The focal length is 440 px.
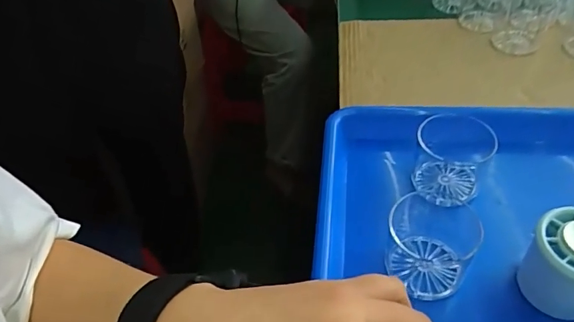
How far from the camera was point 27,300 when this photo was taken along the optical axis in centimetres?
28.0

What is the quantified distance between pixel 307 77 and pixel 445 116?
0.70 metres

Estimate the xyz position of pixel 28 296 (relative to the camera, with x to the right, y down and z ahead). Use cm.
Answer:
(-16.5, 8.7, 28.1)

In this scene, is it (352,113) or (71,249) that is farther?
(352,113)

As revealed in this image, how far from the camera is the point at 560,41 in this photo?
52.6cm

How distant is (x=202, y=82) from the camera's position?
1088 millimetres

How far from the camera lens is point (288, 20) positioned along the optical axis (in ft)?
3.43

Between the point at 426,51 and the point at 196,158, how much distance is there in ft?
2.62

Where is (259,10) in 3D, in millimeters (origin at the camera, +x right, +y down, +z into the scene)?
(-67, -364, 1064)

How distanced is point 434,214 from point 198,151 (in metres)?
0.91

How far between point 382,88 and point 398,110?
12.4 cm

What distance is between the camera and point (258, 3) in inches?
41.88

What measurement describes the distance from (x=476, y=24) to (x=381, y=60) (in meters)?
0.15

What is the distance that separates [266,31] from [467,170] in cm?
81.4

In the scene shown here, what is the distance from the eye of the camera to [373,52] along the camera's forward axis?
0.53 m

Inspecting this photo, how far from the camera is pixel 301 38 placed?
1.05 metres

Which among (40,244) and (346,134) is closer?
(40,244)

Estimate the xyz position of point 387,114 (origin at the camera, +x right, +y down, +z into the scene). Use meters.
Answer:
(0.095, -0.045, 0.418)

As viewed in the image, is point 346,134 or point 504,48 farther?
point 504,48

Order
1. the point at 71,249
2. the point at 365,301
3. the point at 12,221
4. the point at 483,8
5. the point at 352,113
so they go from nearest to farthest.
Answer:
the point at 365,301
the point at 12,221
the point at 71,249
the point at 352,113
the point at 483,8

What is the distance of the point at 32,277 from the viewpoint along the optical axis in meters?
0.28

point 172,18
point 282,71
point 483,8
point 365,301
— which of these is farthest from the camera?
point 282,71

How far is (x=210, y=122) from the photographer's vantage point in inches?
45.15
